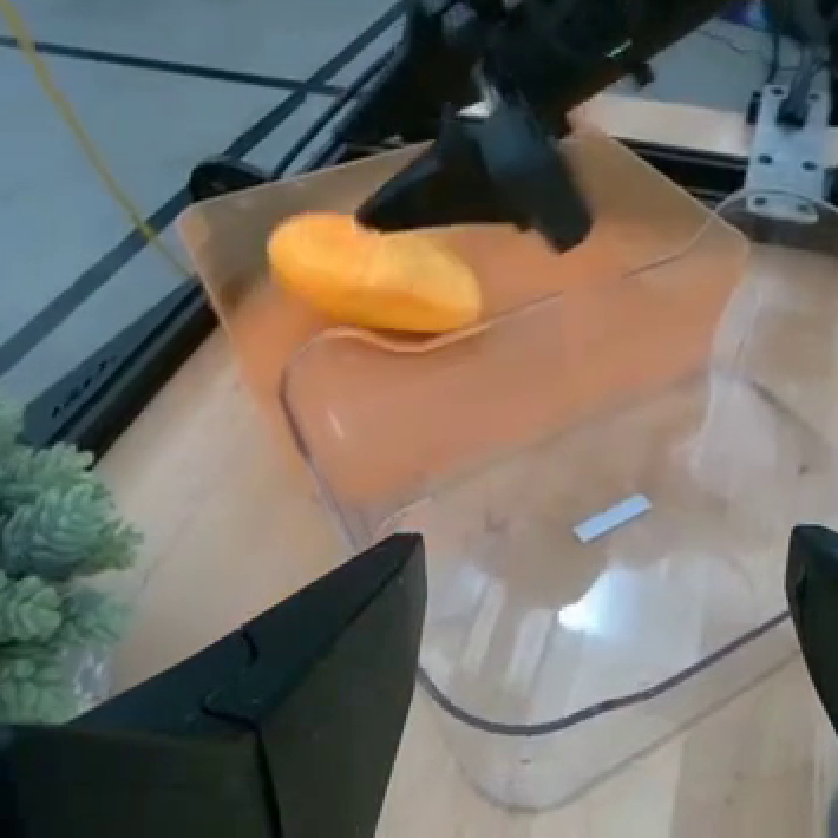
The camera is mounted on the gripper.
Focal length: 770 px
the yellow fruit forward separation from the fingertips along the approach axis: 25.1 cm
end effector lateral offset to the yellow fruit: left 7.7 cm
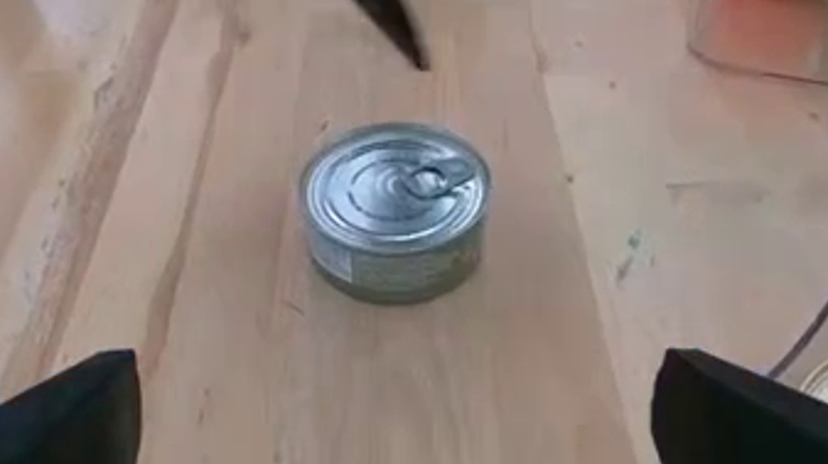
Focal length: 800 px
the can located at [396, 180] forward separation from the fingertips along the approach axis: 24.0 cm
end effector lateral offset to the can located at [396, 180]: right 2.4 cm
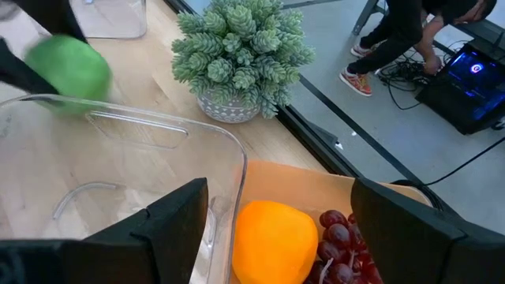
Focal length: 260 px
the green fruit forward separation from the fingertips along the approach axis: 16.5 cm
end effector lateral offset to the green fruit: left 19.9 cm
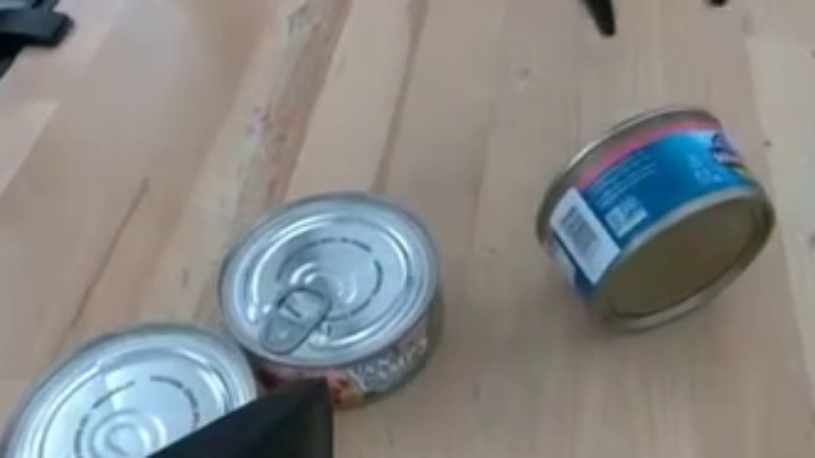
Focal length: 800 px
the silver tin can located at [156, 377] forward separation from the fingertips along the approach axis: 15.3 cm
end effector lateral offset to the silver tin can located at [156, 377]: left 13.5 cm
